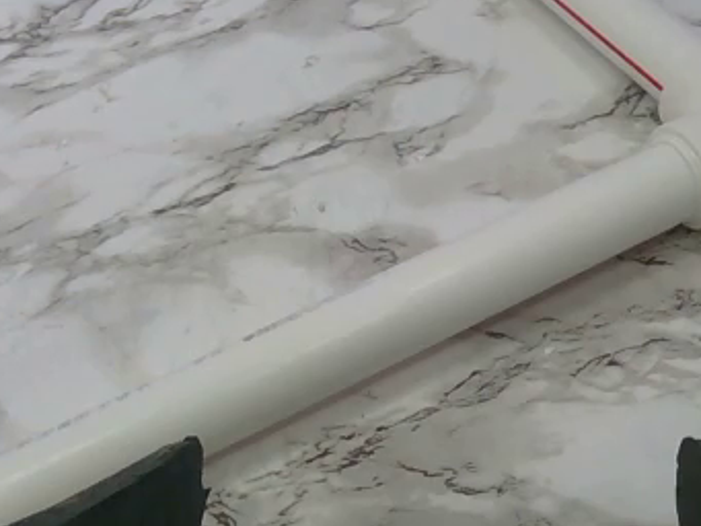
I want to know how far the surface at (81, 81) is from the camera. 371 millimetres.
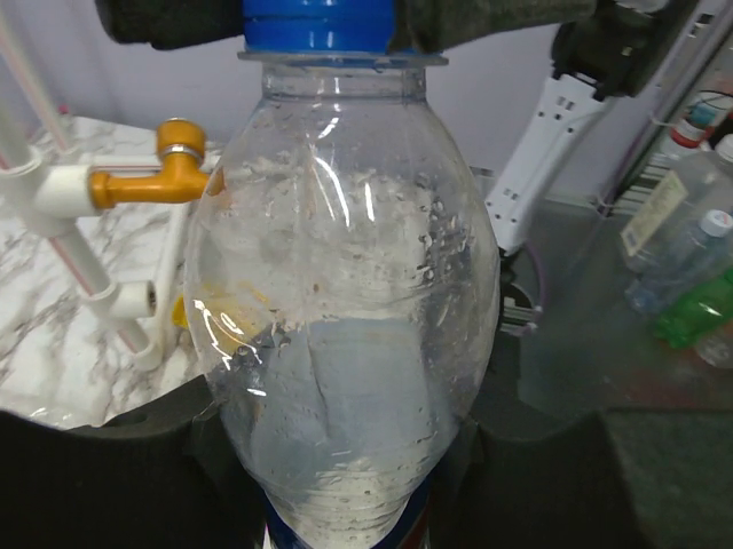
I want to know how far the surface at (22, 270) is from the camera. 623 millimetres.
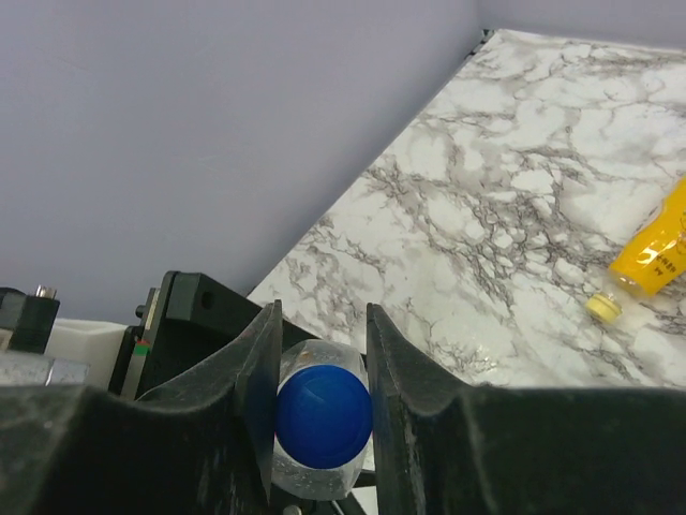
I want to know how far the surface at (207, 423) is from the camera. 68 millimetres.
